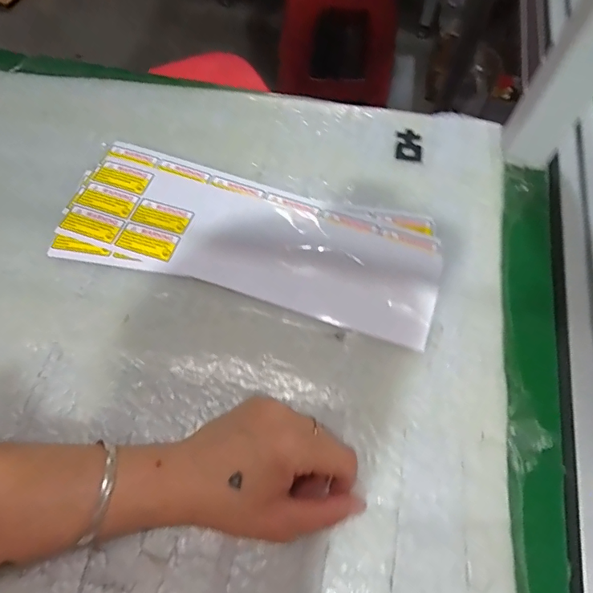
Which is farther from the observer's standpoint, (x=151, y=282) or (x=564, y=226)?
(x=564, y=226)

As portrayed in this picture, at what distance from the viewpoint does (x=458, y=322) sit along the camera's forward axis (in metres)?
0.364

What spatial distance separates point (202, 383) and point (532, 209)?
0.326 m

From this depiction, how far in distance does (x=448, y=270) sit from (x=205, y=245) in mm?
198

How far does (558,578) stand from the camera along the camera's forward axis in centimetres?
30.2

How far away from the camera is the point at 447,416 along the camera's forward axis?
1.087 feet

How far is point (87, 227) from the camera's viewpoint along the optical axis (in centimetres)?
38.3

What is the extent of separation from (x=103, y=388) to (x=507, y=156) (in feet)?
1.342

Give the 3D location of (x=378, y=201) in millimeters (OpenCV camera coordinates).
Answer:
(73, -84, 411)

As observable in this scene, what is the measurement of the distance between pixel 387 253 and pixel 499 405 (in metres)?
0.140

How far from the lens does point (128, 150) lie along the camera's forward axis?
1.393 ft

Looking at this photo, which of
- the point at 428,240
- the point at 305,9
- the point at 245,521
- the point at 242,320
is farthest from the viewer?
the point at 305,9

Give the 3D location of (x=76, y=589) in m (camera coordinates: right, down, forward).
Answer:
(-0.132, 0.175, 0.281)

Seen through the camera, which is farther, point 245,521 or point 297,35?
point 297,35

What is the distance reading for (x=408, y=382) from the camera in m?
0.340

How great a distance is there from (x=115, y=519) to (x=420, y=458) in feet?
0.635

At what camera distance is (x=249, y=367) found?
1.118ft

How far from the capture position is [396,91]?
1650 millimetres

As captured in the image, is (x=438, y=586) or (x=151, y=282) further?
(x=151, y=282)

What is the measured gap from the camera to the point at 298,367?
0.345 meters

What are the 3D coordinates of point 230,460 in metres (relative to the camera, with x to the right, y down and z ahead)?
(-0.038, 0.093, 0.267)

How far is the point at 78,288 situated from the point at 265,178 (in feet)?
0.608

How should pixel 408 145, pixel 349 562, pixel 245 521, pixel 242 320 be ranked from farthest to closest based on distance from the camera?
pixel 408 145
pixel 242 320
pixel 349 562
pixel 245 521
